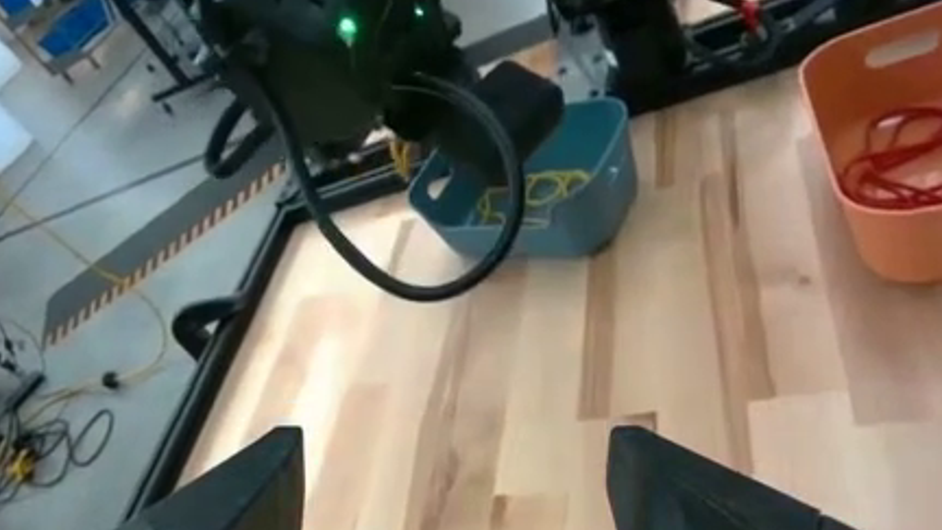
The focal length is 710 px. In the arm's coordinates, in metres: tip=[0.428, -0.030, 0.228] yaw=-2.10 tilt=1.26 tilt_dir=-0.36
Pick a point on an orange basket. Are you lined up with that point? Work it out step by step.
Orange basket: pixel (934, 118)
Going straight down, the gripper lands: below the picture
Gap right in the picture ≈ 0.224 m
Gap up in the picture ≈ 0.310 m
Picture right, in the arm's axes = (cos(yaw), sin(yaw)) = (cos(-2.10), sin(-2.10)) = (-0.505, -0.863)
Picture up, in the arm's axes = (-sin(yaw), cos(yaw)) = (0.863, -0.505)
Move = gap right · picture right + gap up · picture up = 0.224 · (-0.505, -0.863) + 0.310 · (0.863, -0.505) = (0.154, -0.350) m
Target = tip + move = (0.428, -0.030) + (0.154, -0.350) = (0.582, -0.380) m
Length of the move = √(0.154² + (-0.350)²) = 0.382 m
Lined up (within 0.02 m)? 0.382 ≥ 0.02, so no
